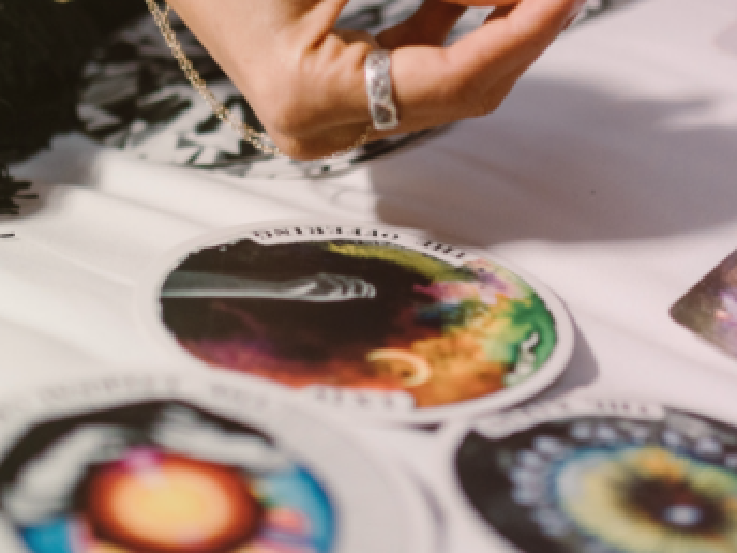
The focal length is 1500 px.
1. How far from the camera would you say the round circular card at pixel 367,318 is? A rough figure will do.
Its depth is about 0.30 meters.
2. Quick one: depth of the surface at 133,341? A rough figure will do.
Depth: 0.29 meters.
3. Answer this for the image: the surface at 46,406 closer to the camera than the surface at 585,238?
Yes.
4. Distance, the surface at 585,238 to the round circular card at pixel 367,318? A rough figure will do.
I'd say 0.06 meters.
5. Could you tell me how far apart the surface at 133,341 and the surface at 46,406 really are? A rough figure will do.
I get 0.03 meters.
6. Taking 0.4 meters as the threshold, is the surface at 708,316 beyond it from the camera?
No.
